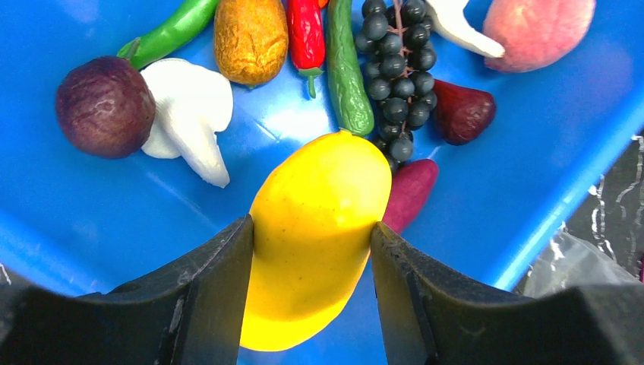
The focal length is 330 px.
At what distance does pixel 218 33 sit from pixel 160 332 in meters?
0.213

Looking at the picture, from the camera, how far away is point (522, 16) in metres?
0.239

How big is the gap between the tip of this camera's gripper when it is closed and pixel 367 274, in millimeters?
147

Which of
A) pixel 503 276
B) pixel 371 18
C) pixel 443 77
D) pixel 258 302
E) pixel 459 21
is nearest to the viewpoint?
pixel 258 302

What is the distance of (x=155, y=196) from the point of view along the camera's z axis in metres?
0.238

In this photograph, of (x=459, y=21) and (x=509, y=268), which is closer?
(x=509, y=268)

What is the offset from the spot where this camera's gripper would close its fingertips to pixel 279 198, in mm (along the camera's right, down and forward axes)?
(-14, -13, -7)

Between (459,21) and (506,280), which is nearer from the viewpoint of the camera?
(506,280)

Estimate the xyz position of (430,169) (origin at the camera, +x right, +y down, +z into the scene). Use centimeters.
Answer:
(9.3, -1.3, 26.8)

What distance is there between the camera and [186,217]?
0.251 meters

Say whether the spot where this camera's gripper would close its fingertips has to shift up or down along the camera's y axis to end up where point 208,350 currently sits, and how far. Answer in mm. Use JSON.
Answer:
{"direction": "down", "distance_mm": 25}

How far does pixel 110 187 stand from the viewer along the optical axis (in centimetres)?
20.4

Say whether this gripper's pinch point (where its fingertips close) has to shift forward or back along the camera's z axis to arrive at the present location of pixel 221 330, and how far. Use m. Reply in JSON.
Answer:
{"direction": "back", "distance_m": 0.052}

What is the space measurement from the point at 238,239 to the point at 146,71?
0.186 meters

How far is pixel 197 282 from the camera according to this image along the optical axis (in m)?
0.079

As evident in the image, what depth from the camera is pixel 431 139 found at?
11.77 inches

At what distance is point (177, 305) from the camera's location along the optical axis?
0.067 meters

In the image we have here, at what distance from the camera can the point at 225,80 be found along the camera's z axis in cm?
24.6

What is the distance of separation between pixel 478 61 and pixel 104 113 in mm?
301

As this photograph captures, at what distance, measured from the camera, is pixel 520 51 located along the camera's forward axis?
249mm

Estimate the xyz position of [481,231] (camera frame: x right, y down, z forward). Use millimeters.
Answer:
(110, 30, 217)

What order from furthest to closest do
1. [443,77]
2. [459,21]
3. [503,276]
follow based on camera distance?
[443,77], [459,21], [503,276]

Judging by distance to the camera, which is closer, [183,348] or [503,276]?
[183,348]

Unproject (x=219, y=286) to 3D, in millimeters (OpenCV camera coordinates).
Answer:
(-28, 29, 95)

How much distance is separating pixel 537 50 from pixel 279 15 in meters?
0.195

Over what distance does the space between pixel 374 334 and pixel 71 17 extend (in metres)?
0.278

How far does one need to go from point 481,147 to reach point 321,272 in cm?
19.3
